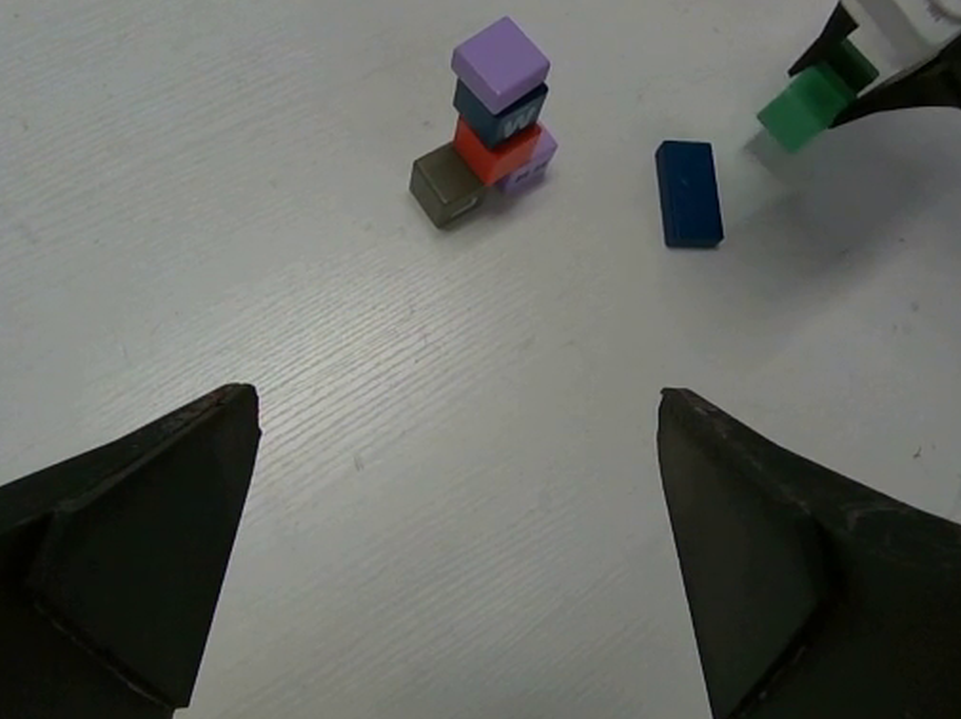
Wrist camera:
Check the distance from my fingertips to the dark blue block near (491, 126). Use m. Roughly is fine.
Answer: about 0.21 m
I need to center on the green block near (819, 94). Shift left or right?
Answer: right
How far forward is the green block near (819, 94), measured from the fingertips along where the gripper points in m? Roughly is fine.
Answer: about 0.26 m
